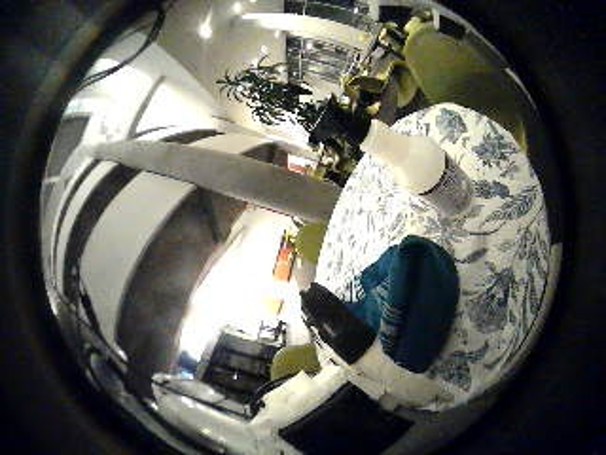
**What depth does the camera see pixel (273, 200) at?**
74.5 in.

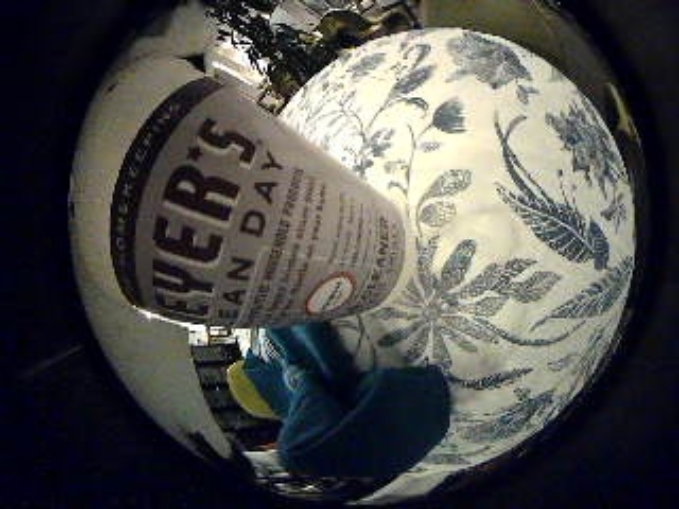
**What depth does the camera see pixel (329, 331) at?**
5.4 in.

